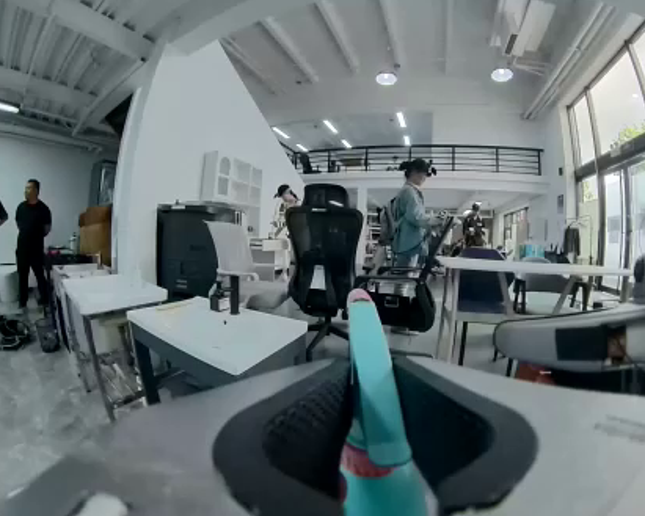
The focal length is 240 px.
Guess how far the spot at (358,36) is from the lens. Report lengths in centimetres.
417.3 centimetres

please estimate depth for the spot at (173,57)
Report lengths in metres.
1.499 metres

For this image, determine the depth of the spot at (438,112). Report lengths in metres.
5.020 metres

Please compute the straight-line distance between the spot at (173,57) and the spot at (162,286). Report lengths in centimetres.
193.1 centimetres

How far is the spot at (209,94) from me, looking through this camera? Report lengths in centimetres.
266.1 centimetres

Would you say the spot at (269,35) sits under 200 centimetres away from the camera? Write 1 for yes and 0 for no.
0

